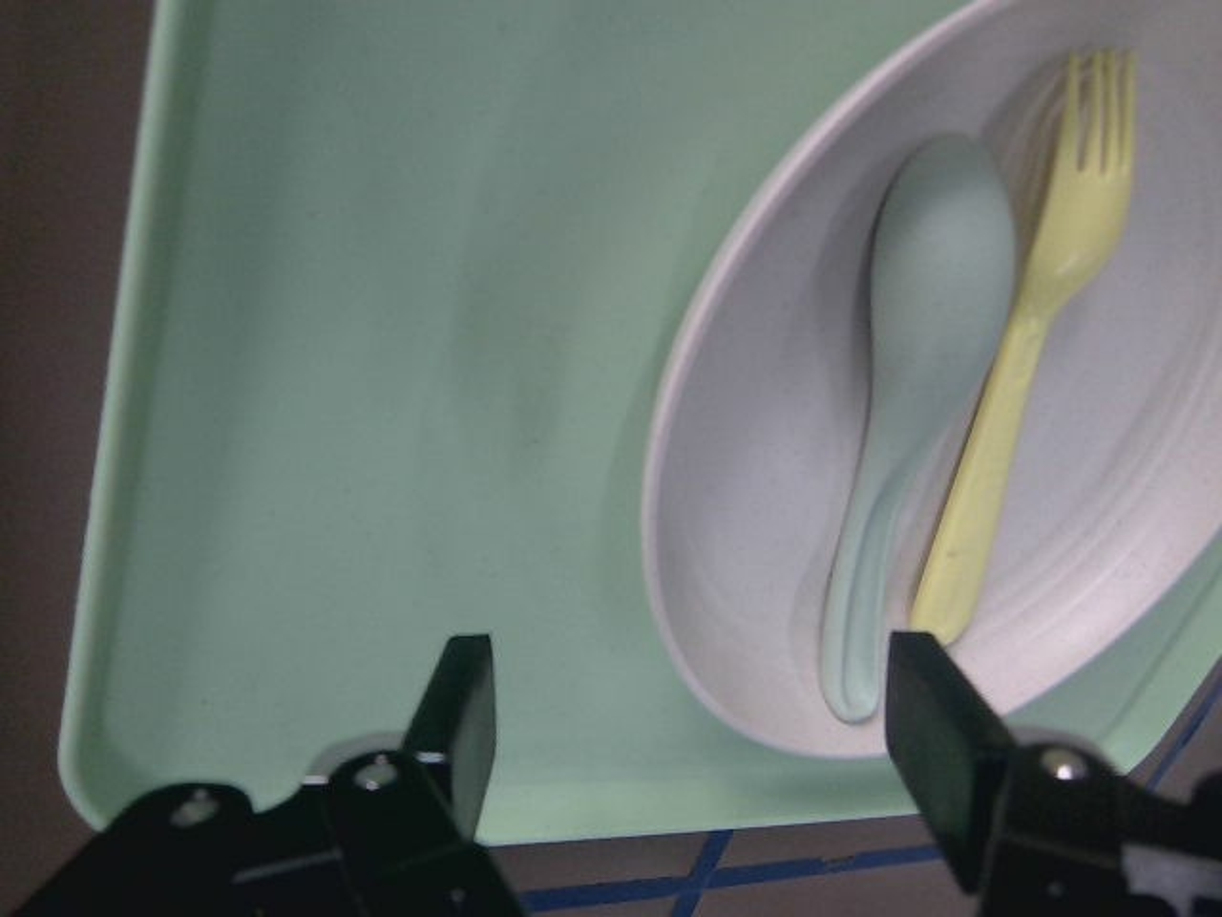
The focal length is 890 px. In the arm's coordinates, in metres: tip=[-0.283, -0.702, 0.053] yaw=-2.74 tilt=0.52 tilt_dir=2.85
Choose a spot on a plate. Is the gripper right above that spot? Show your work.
Plate: pixel (1114, 505)
Spot straight below the gripper: (580, 510)
Offset right in the picture ≈ 0.165 m
Offset up in the picture ≈ -0.038 m
Picture right, in the arm's axes = (cos(yaw), sin(yaw)) = (cos(-2.74), sin(-2.74)) = (-0.920, -0.391)
Picture up, in the arm's axes = (-sin(yaw), cos(yaw)) = (0.391, -0.920)
Move = offset right × picture right + offset up × picture up = 0.165 × (-0.920, -0.391) + (-0.038) × (0.391, -0.920) = (-0.167, -0.030) m
Goal = tip + move = (-0.283, -0.702) + (-0.167, -0.030) = (-0.450, -0.732) m
Distance to move = √((-0.167)² + (-0.030)²) = 0.170 m
Lined up (within 0.02 m)? 0.170 ≥ 0.02, so no
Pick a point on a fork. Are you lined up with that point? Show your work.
Fork: pixel (1089, 191)
Spot straight below the gripper: (580, 510)
Offset right in the picture ≈ 0.114 m
Offset up in the picture ≈ 0.064 m
Picture right, in the arm's axes = (cos(yaw), sin(yaw)) = (cos(-2.74), sin(-2.74)) = (-0.920, -0.391)
Picture up, in the arm's axes = (-sin(yaw), cos(yaw)) = (0.391, -0.920)
Move = offset right × picture right + offset up × picture up = 0.114 × (-0.920, -0.391) + 0.064 × (0.391, -0.920) = (-0.080, -0.103) m
Goal = tip + move = (-0.283, -0.702) + (-0.080, -0.103) = (-0.363, -0.805) m
Distance to move = √((-0.080)² + (-0.103)²) = 0.130 m
Lined up (within 0.02 m)? 0.130 ≥ 0.02, so no
